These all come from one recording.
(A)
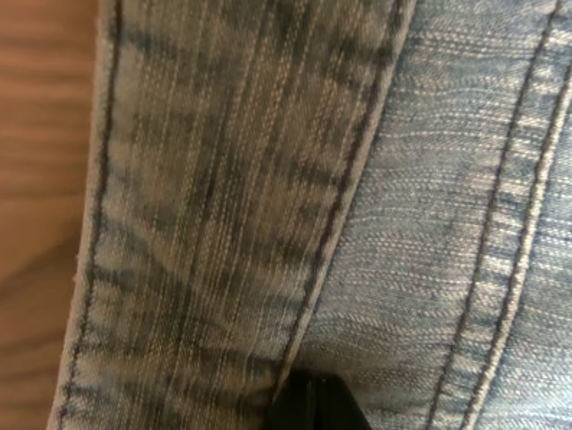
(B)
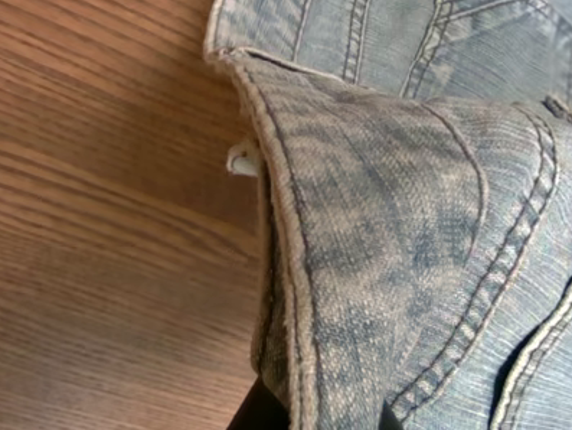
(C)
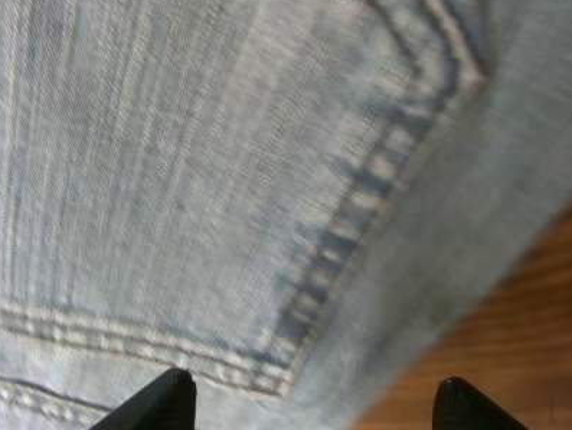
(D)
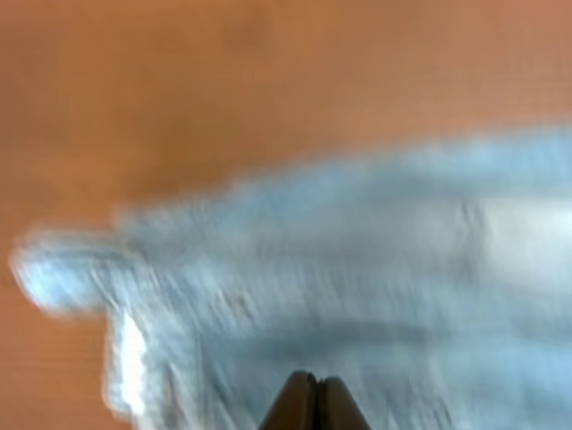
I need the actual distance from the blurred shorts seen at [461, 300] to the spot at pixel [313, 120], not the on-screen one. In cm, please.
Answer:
about 15.8 cm
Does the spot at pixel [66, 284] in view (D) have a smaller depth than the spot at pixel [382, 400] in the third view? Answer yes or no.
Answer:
no
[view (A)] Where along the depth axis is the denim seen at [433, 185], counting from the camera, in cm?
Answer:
about 8.6 cm
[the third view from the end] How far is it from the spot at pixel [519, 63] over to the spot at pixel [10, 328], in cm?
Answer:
about 30.5 cm
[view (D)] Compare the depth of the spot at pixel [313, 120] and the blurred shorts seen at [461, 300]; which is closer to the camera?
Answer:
the blurred shorts seen at [461, 300]
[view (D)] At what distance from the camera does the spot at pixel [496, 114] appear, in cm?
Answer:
about 30.4 cm
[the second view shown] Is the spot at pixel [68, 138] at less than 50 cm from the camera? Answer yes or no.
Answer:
yes
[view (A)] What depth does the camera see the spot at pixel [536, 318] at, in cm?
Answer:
about 8.9 cm
